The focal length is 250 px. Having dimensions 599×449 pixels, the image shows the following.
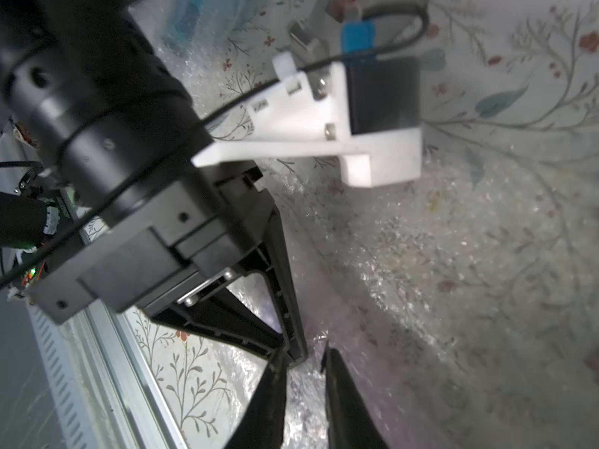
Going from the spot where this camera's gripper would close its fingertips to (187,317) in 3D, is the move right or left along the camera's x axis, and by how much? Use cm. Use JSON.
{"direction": "left", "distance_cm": 5.6}

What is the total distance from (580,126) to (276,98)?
191 millimetres

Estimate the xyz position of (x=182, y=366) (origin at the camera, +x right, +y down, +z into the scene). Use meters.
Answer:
(-0.104, 0.118, 0.232)

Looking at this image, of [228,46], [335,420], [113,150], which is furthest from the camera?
[228,46]

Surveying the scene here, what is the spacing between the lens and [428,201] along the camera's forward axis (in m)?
0.177

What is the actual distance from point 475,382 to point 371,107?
161 mm

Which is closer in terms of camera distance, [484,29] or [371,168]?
[371,168]

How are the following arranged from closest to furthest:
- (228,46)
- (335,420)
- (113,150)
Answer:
(335,420), (113,150), (228,46)

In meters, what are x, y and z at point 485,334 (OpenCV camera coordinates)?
(0.114, 0.063, 0.150)

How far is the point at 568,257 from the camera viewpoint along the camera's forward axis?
141 mm

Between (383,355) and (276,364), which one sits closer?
(276,364)

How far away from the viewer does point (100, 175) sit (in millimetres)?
87

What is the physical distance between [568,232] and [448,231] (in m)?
0.063

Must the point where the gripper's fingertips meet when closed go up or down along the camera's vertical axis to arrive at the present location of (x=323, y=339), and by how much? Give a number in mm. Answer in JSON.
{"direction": "down", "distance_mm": 30}

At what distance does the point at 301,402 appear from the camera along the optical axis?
186 mm

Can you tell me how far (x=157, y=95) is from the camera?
98 millimetres

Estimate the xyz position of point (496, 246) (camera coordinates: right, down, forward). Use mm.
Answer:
(126, 13, 156)

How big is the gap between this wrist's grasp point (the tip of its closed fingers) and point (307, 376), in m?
0.107

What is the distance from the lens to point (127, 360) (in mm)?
259

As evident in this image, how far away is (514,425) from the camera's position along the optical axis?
0.452 ft

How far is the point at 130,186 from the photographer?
89 millimetres

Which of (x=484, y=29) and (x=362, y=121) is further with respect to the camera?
(x=484, y=29)

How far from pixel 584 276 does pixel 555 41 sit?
147 mm

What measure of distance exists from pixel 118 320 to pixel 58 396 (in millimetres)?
106

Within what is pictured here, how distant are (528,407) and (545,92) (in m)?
0.183

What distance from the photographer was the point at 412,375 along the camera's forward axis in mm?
161

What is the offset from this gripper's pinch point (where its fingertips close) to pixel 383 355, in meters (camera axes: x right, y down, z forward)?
(0.053, 0.034, 0.074)
